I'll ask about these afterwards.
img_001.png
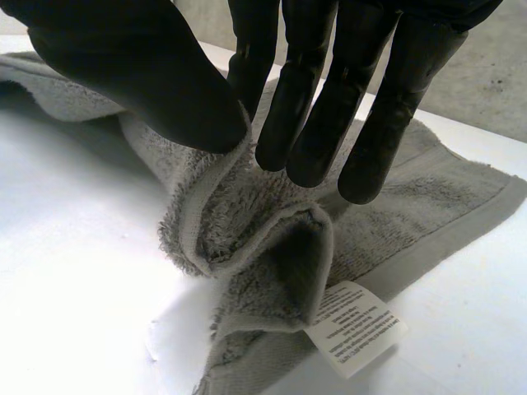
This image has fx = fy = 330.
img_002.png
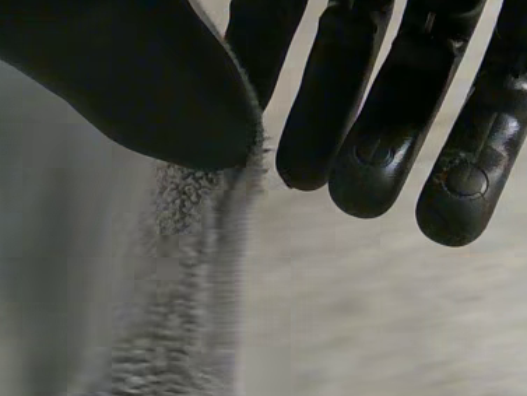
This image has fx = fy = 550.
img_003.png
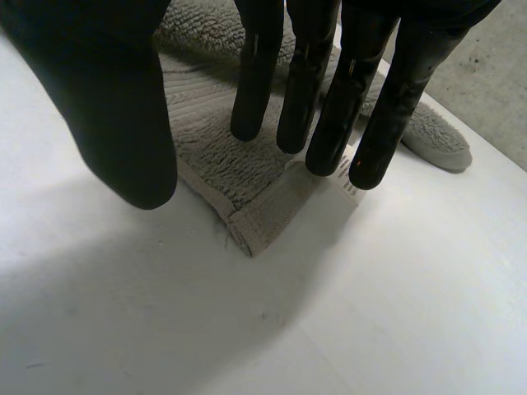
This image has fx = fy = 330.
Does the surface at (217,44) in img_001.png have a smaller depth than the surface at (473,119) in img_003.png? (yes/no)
No
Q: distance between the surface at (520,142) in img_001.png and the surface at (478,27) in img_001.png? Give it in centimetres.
19.7 centimetres
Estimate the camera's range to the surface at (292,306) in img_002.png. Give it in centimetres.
56.3 centimetres
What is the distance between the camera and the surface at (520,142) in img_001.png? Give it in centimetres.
52.2 centimetres
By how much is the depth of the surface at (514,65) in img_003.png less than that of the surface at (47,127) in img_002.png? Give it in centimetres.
19.4 centimetres
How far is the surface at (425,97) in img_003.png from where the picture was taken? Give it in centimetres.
52.9 centimetres
